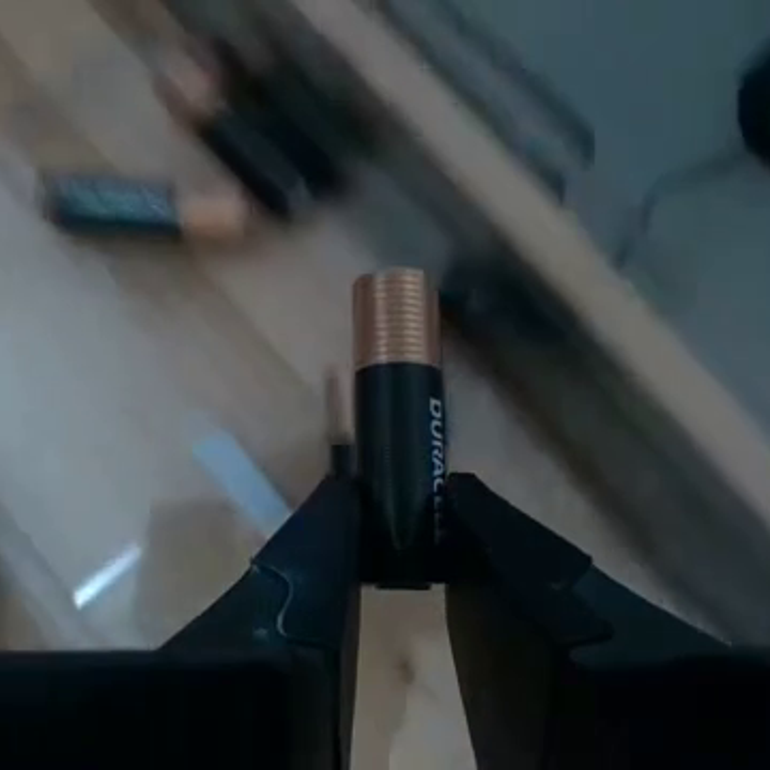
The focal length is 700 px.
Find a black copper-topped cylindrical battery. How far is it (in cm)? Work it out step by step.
Position in the image: (398, 377)
Endpoints: (394, 270), (407, 587)
Size in pixels = sqrt((407 - 394)^2 + (587 - 270)^2) = 317 px
True size ≈ 4.8 cm
Depth = focal length * true size / size in pixels = 700 * 4.8 / 317 = 10.6 cm
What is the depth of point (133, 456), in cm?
17.7
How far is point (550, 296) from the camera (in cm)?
16.3
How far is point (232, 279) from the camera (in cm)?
18.2
